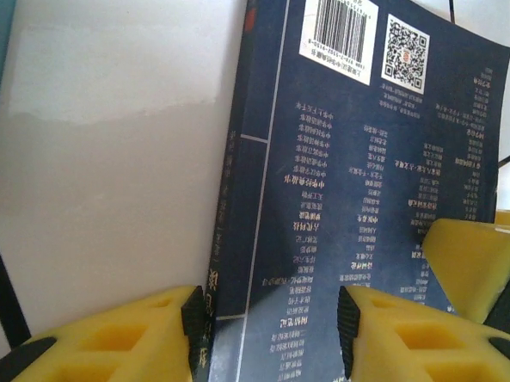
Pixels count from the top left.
Input: Would the book at [371, 167] remain out ahead of the end effector after it moves 9 cm forward? Return a boolean.
Output: False
Input: pointing at the book at [371, 167]: required horizontal and vertical move
I need it in cm. Leave out the unit. Count right and up as positive.
Output: (3.5, 2.3)
